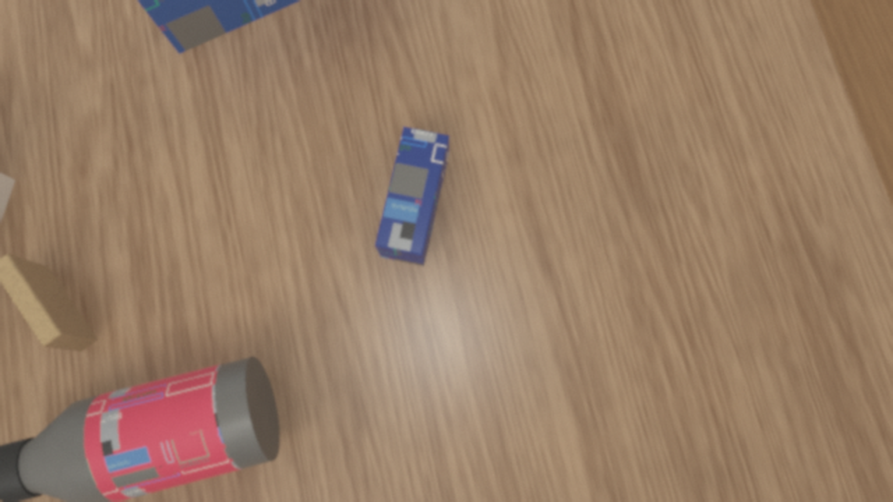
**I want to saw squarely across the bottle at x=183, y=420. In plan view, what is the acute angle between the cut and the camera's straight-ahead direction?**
14°

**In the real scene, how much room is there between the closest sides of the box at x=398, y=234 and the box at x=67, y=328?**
17 centimetres

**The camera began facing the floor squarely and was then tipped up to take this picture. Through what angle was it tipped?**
12°

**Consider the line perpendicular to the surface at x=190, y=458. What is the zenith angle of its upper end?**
36°

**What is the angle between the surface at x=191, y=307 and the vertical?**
90°

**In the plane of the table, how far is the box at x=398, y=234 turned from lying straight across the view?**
78°

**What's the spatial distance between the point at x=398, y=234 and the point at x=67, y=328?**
18 centimetres

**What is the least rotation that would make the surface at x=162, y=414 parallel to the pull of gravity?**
74°

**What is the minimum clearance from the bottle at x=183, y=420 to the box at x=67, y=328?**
3 centimetres

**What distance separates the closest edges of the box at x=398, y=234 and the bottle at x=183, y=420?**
9 centimetres

